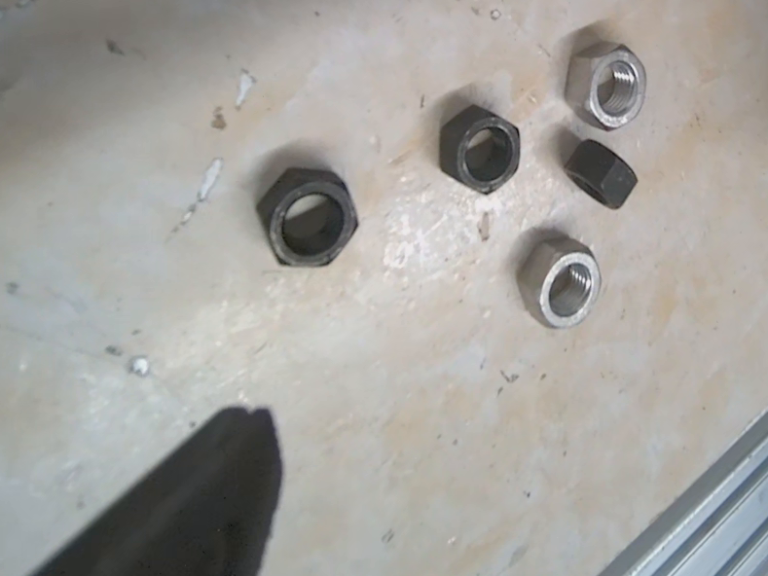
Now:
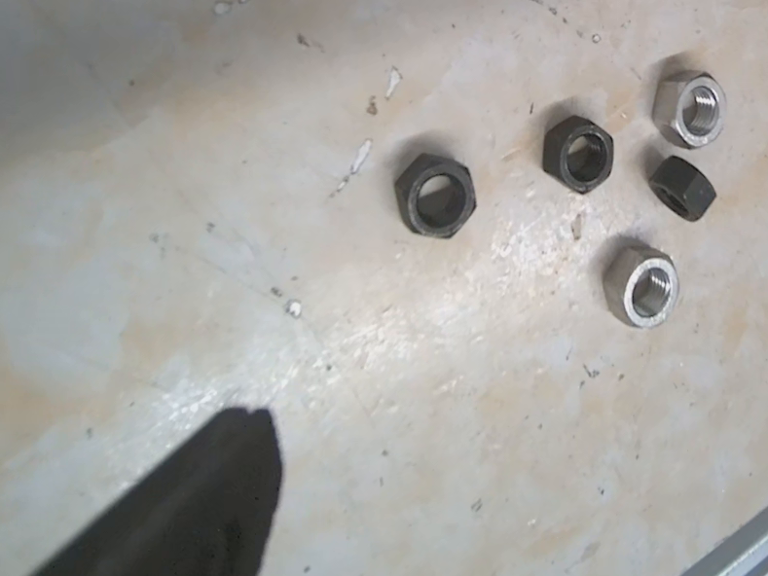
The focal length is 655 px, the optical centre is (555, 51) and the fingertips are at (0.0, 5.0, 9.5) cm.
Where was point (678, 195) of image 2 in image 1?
[596, 184]
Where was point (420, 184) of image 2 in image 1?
[287, 206]
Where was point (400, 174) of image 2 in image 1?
[262, 195]
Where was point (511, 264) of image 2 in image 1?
[409, 277]
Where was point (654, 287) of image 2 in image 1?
[573, 283]
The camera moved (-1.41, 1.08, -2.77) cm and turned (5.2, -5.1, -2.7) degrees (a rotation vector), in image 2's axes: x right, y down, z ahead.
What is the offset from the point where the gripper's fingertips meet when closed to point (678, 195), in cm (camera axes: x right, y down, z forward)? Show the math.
Match in image 1: (596, 184)
Lens distortion: small
Without the rotation = (596, 184) rotated by (-5.2, 5.1, 2.7) degrees = (649, 252)
Parallax in y = 252 - 195 = 57 px
Pixels from centre = 252 - 51 = 201 px
Depth = (focal length * move down - pixels from centre * move ahead) / parallax = (655 * 1.08 - 201 * (-2.77)) / 57 = (707.4 - (-556.77)) / 57 = 1264.17 / 57 = 22.2 cm
Right of the camera ≈ 4.1 cm
Down from the camera ≈ 4.5 cm
From the fingertips = (right, down, depth) - fingertips = (4.1, 4.5, 22.2) - (0.0, 5.0, 9.5) = (4.1, -0.5, 12.7) cm
Between the fingers? no
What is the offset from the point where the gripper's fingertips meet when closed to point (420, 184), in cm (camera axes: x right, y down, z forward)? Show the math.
Match in image 1: (287, 206)
Lens distortion: small
Without the rotation = (287, 206) rotated by (-5.2, 5.1, 2.7) degrees = (339, 253)
Parallax in x = 339 - 420 = -81 px
Pixels from centre = 339 - 555 = -216 px
Depth = (focal length * move right - pixels from centre * move ahead) / parallax = (655 * (-1.41) - (-216) * (-2.77)) / (-81) = (-923.55 - 598.32) / (-81) = -1521.87 / (-81) = 18.8 cm
Right of the camera ≈ -3.9 cm
Down from the camera ≈ 3.6 cm
From the fingertips = (right, down, depth) - fingertips = (-3.9, 3.6, 18.8) - (0.0, 5.0, 9.5) = (-3.9, -1.4, 9.3) cm
Between the fingers? no
